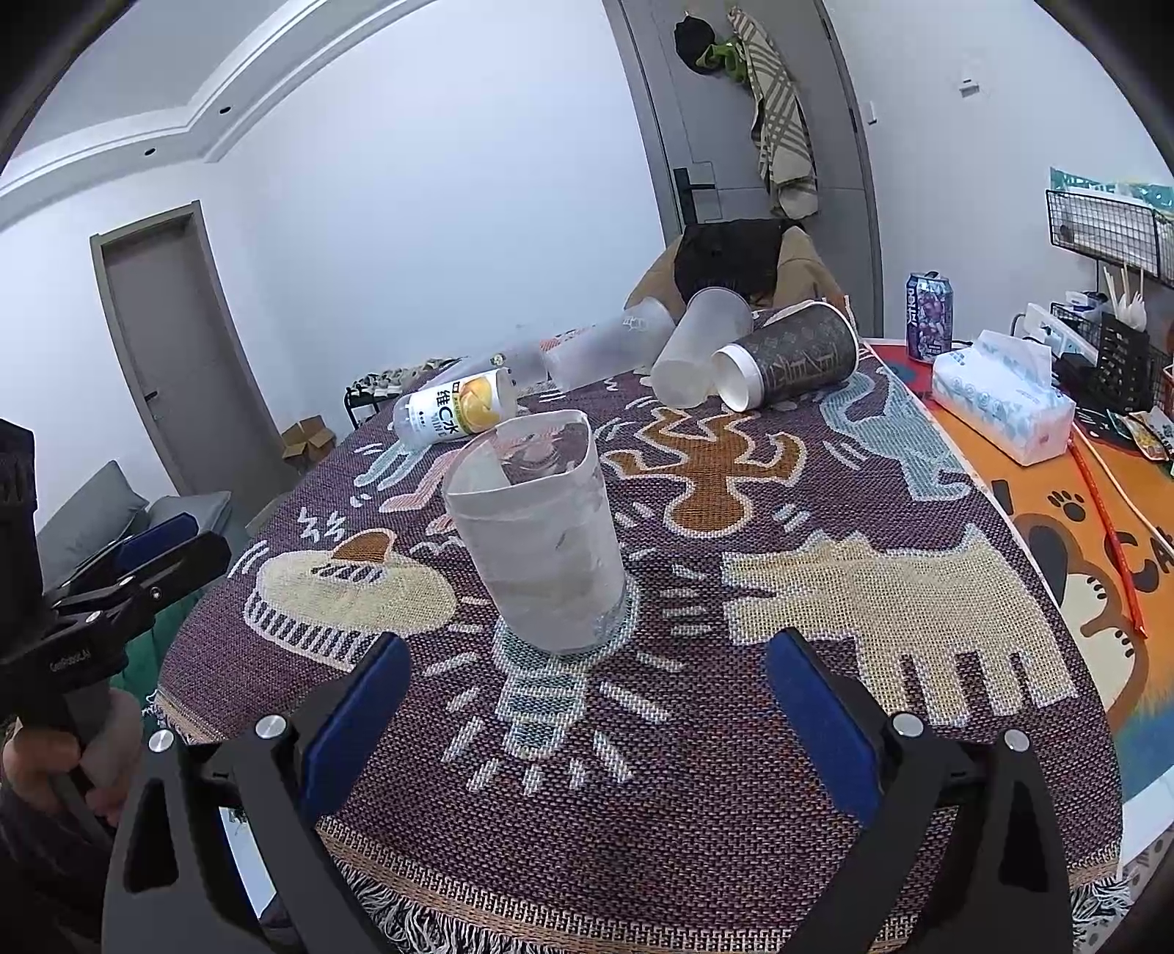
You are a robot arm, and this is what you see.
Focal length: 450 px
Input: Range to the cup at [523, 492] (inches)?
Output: approx. 6.4 in
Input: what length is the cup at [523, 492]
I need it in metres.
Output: approx. 0.115 m
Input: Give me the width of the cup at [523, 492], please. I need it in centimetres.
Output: approx. 6.1 cm
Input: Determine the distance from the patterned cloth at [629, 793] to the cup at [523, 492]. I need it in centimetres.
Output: approx. 12.8 cm
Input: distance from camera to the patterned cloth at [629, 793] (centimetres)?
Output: approx. 15.5 cm
